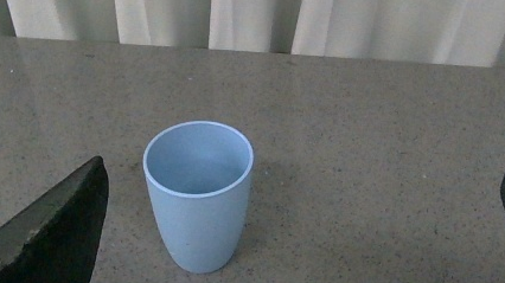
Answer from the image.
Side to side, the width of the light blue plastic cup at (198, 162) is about 69 mm.
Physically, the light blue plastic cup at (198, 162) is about 118 mm in length.
